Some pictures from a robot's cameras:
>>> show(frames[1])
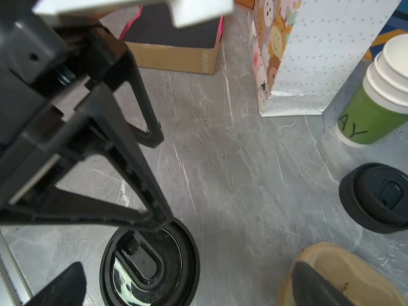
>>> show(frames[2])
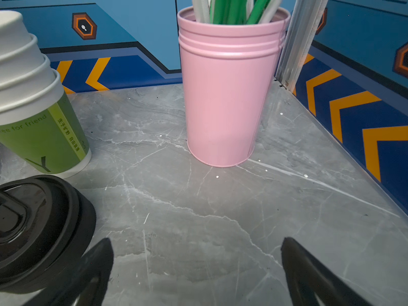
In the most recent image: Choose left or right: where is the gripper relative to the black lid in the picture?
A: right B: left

A: right

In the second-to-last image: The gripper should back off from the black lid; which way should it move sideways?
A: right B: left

B: left

